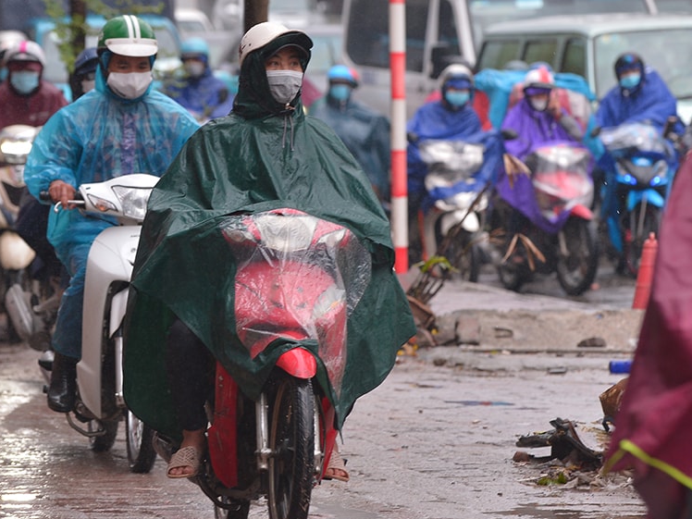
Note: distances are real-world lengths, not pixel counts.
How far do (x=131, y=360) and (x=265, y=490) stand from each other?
0.87m

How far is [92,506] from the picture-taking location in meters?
13.9

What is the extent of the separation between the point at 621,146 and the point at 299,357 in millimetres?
18477

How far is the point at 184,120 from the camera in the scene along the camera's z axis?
53.8 feet

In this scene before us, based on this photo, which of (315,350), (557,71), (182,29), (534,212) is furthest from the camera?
(182,29)

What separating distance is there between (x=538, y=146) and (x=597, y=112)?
2.00 m

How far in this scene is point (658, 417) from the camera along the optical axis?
6466 millimetres

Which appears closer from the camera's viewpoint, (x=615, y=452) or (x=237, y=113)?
(x=615, y=452)

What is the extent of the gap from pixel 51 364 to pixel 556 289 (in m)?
13.5

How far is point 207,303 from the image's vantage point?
12.2 meters

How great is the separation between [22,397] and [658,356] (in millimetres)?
13385

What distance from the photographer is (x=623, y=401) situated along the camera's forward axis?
22.6ft

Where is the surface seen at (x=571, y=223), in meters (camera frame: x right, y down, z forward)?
(1.78, -0.28, 29.51)

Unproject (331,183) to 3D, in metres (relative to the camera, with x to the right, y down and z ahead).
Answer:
(-0.05, -0.26, 12.59)

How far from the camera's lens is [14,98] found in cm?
2461

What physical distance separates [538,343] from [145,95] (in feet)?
23.2

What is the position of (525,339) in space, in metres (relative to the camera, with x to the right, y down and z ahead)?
(1.11, 0.49, 23.08)

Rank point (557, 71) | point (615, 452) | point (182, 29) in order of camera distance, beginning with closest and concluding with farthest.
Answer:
point (615, 452) → point (557, 71) → point (182, 29)

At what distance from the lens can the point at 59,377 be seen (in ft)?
54.3

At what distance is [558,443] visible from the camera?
49.1 feet

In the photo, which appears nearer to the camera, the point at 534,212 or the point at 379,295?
the point at 379,295

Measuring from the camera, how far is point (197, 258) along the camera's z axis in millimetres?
12112

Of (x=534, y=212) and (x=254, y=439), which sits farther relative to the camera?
(x=534, y=212)
